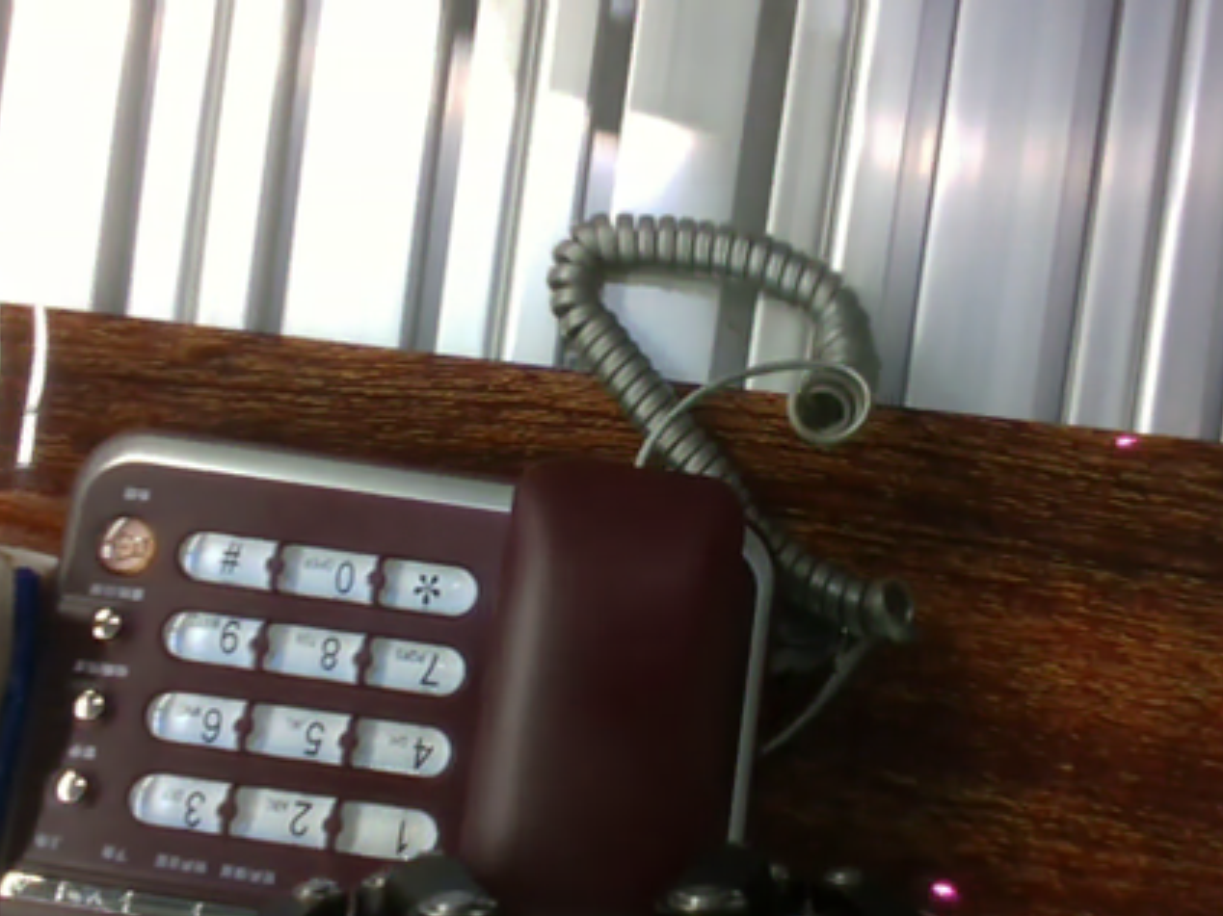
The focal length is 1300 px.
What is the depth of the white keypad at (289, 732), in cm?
29.9
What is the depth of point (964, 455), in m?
0.322
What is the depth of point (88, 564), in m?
0.301
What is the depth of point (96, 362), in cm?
33.3
